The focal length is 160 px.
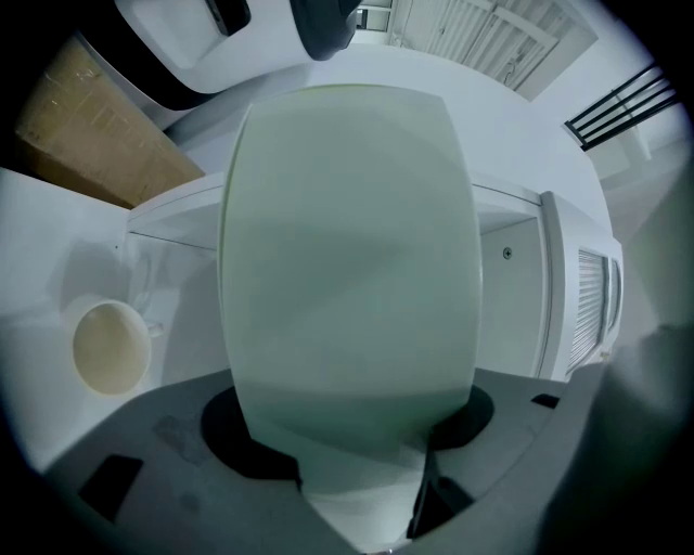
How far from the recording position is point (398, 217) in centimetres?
5.8

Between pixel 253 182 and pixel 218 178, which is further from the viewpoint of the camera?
pixel 218 178

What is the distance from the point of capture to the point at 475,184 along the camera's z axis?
10.3cm

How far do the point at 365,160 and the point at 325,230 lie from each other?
3.3 cm

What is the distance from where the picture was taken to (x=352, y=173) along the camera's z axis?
5.7 cm

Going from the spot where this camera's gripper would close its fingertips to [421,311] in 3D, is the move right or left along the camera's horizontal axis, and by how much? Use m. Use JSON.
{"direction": "right", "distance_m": 0.020}

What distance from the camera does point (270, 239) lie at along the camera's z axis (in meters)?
0.06

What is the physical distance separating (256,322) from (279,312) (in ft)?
0.03

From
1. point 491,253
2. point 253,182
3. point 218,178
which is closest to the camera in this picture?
point 253,182

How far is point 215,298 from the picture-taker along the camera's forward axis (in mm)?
278

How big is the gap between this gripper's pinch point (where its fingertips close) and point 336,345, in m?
0.06

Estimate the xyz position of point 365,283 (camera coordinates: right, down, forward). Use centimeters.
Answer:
(0.6, 0.2, 5.8)

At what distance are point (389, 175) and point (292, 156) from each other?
0.131 feet

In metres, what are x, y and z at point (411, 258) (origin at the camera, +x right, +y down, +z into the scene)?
(0.023, -0.007, 0.059)

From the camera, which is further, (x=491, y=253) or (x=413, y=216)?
(x=491, y=253)

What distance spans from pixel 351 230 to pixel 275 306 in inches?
1.54

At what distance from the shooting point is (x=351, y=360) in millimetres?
58

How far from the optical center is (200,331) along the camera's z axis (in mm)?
251

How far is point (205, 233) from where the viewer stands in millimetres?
171

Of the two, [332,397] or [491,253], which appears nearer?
[332,397]

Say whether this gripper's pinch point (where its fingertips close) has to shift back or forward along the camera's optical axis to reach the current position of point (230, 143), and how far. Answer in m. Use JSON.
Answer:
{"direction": "forward", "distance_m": 0.221}

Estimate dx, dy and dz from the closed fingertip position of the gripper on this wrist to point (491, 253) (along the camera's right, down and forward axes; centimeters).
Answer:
(18.4, -8.6, 7.0)

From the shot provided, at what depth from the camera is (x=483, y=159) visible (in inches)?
11.05

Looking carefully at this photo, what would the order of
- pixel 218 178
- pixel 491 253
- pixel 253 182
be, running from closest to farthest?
pixel 253 182 → pixel 218 178 → pixel 491 253

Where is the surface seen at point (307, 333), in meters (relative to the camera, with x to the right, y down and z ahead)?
(-0.015, 0.021, 0.057)

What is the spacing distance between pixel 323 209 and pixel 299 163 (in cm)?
2.3

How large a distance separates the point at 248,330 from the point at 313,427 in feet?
0.17
